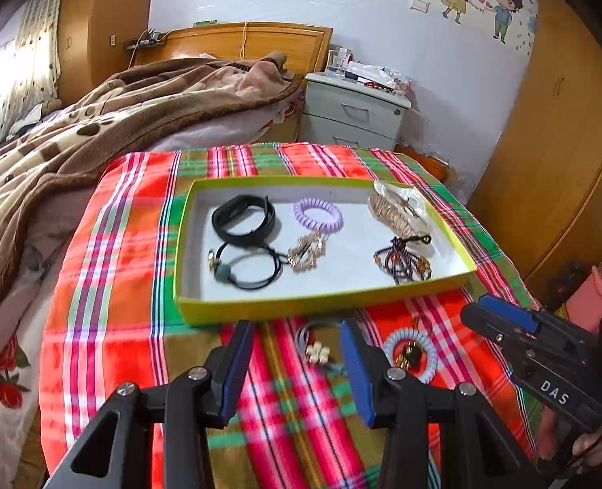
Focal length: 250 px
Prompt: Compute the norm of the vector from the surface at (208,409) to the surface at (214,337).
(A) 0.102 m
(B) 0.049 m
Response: (A) 0.102 m

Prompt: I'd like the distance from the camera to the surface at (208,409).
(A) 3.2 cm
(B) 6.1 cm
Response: (B) 6.1 cm

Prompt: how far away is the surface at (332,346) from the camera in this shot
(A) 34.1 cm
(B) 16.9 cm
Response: (B) 16.9 cm

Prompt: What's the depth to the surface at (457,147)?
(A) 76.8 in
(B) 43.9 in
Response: (B) 43.9 in

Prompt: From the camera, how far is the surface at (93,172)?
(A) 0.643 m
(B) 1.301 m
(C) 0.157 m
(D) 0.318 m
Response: (D) 0.318 m

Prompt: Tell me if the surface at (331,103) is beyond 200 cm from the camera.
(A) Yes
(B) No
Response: (B) No

